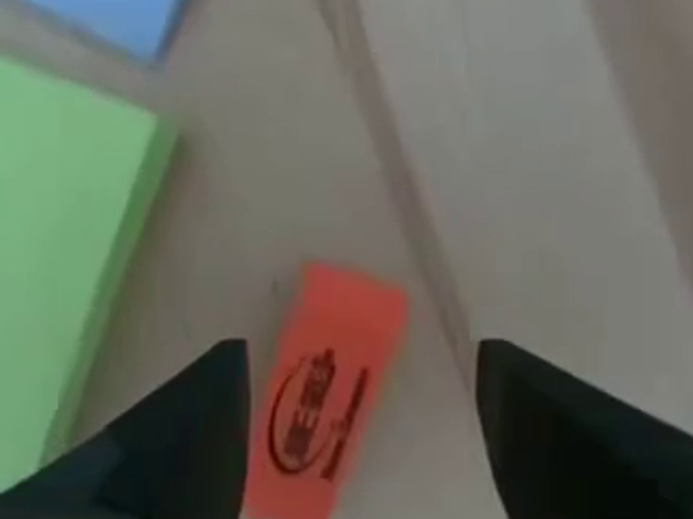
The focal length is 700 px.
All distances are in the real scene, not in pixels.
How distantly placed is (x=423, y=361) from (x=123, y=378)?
0.058m

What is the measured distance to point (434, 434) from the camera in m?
0.135

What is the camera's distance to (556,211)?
5.26 inches

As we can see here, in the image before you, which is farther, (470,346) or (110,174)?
(470,346)

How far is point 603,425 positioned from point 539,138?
7.0 cm

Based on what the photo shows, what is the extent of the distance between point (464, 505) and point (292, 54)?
0.093 metres

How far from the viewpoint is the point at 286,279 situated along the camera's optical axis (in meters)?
0.133

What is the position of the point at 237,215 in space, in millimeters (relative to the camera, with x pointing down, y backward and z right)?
(-8, -132, -21)

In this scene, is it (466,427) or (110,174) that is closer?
(110,174)

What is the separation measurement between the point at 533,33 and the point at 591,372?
0.065 m

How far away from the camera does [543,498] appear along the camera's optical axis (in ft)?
0.280

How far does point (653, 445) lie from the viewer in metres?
0.073

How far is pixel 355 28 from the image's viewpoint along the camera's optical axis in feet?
0.430

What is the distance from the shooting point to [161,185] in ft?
0.432

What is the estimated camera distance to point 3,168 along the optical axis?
116mm

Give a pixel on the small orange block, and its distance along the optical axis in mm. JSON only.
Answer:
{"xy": [325, 404], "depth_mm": 129}

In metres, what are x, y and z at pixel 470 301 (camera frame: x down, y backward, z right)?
(0.008, -0.134, 0.023)
